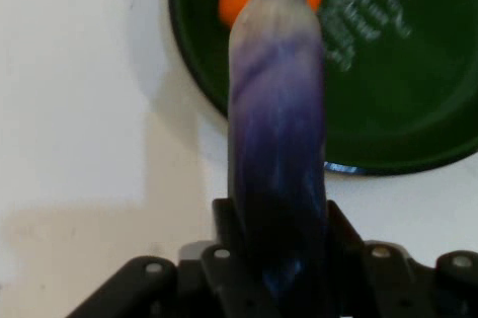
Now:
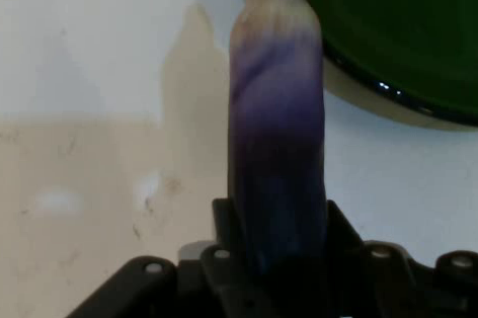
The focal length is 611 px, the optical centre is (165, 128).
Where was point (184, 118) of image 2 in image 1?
[157, 198]
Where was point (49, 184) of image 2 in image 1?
[59, 263]
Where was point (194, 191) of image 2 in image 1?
[171, 254]
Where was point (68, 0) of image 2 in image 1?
[59, 119]
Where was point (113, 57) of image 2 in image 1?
[98, 158]
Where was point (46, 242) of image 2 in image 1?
[61, 308]
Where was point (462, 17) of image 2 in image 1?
[361, 91]
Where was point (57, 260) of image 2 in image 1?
out of view
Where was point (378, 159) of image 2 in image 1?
hidden
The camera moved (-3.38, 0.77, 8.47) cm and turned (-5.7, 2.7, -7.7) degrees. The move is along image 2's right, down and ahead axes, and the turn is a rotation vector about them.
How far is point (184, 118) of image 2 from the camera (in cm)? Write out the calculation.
In image 1: (157, 198)
Lens distortion: small
With the camera's turn undone = (157, 198) rotated by (5.7, -2.7, 7.7) degrees = (123, 134)
Parallax in x = 123 − 184 = -61 px
Pixels from centre = 123 − 165 = -42 px
Depth = (focal length × move right − pixels from centre × move ahead) / parallax = (611 × (-3.38) − (-42) × 8.47) / (-61) = (-2065.18 − (-355.74)) / (-61) = -1709.44 / (-61) = 28.0 cm
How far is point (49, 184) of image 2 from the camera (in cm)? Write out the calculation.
In image 1: (59, 263)
Lens distortion: small
With the camera's turn undone = (59, 263) rotated by (5.7, -2.7, 7.7) degrees = (18, 184)
Parallax in x = 18 − 49 = -31 px
Pixels from centre = 18 − 165 = -147 px
Depth = (focal length × move right − pixels from centre × move ahead) / parallax = (611 × (-3.38) − (-147) × 8.47) / (-31) = (-2065.18 − (-1245.09)) / (-31) = -820.09 / (-31) = 26.5 cm
